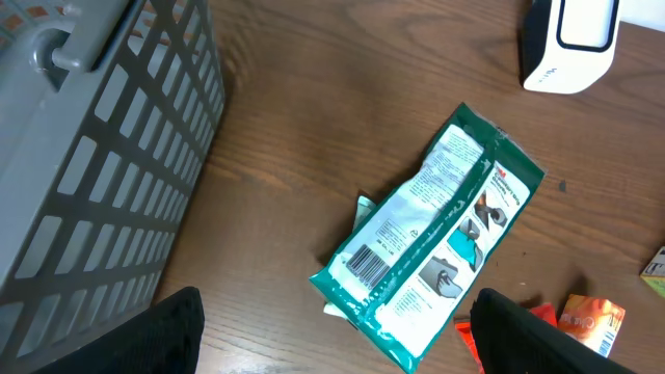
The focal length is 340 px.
Q1. Which half of the picture would contain the orange packet seen at (592, 317), right or left, after a flip that keeps the left and right edges where they are?
A1. Right

Q2. If the arm picks up objects in order from the right of the image to the left, which does it grab first, the orange packet seen at (592, 317) or the barcode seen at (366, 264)?
A2. The orange packet

